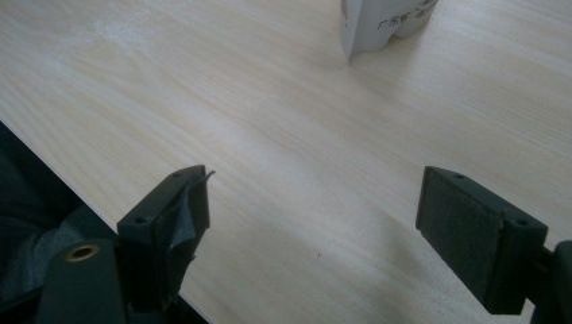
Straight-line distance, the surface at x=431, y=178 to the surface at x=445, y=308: 0.052 meters.
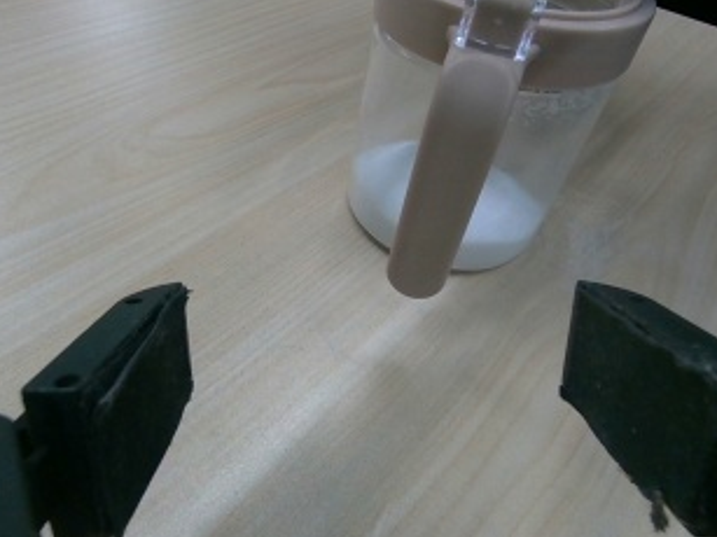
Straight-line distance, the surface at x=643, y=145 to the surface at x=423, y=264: 0.203 meters.
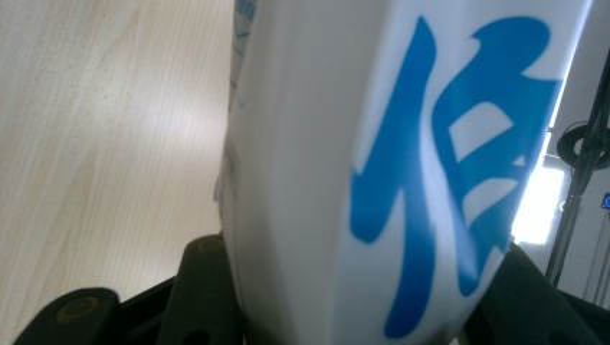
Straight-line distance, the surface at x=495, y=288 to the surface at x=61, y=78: 0.180 meters.
